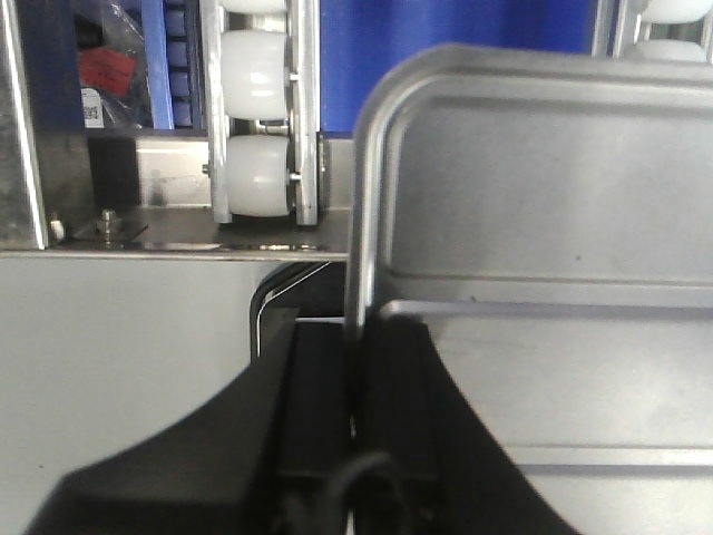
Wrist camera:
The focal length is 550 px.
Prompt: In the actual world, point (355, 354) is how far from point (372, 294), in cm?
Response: 1.9 centimeters

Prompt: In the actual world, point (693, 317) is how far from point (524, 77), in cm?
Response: 7.9 centimeters

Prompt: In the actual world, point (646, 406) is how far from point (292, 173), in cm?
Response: 13.9 centimeters

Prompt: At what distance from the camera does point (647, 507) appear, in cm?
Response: 15.1 centimeters

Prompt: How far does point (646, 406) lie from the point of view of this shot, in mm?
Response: 146 millimeters

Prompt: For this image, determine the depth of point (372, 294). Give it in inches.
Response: 4.8 inches

